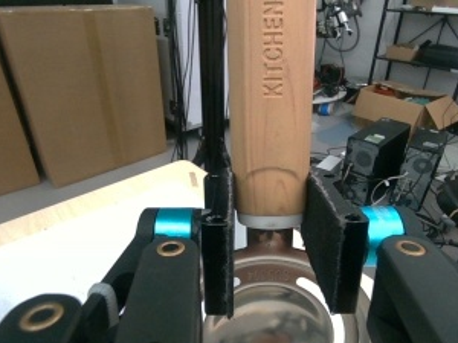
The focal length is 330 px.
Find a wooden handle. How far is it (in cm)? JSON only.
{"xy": [272, 25], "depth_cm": 8.7}
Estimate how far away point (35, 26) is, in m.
1.539
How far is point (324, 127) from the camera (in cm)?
277.0
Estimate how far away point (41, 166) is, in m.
1.984
